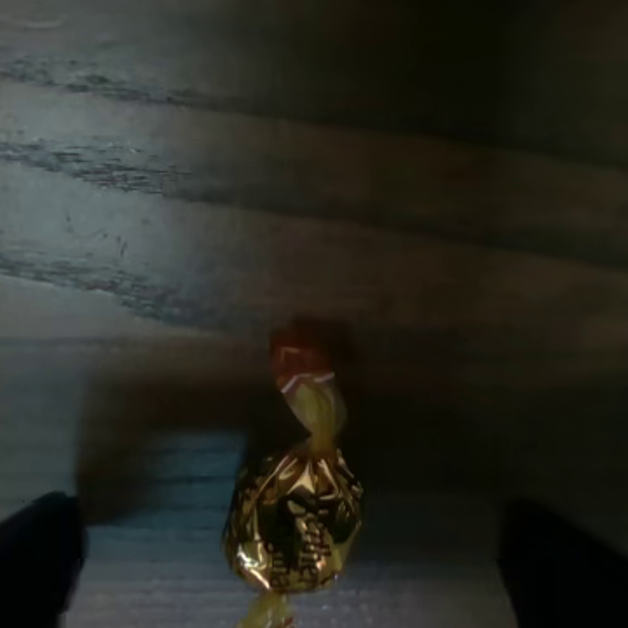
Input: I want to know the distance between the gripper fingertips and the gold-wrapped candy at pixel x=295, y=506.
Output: The gold-wrapped candy at pixel x=295, y=506 lies roughly 0.012 meters from the fingertips.
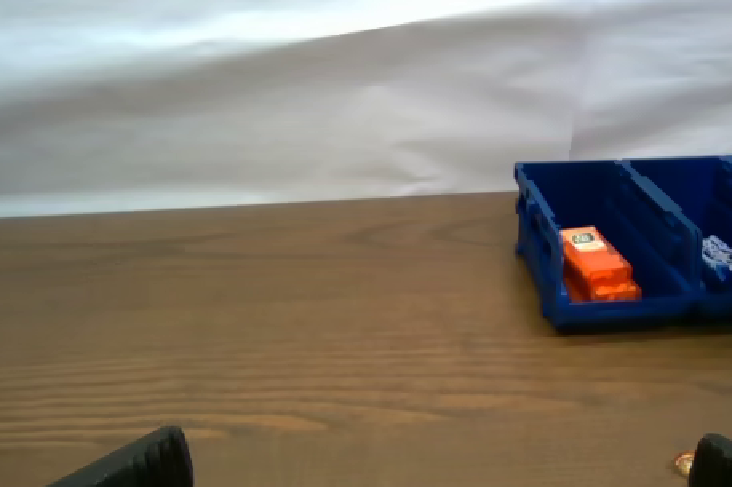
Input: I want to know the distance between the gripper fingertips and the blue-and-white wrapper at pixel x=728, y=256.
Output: The blue-and-white wrapper at pixel x=728, y=256 lies roughly 0.418 meters from the fingertips.
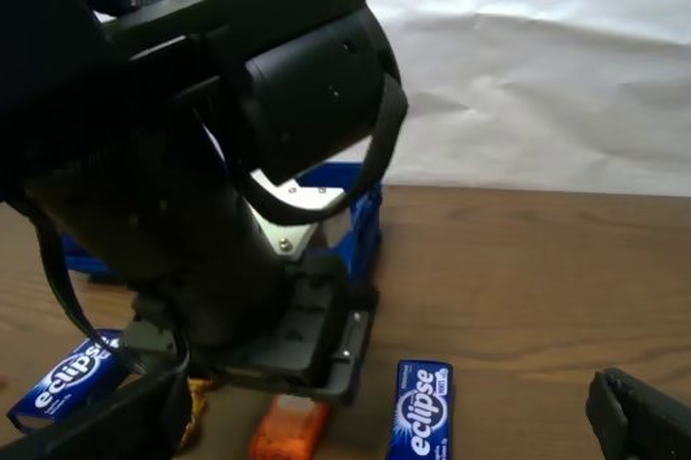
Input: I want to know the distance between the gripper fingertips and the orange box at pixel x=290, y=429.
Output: The orange box at pixel x=290, y=429 lies roughly 0.197 meters from the fingertips.
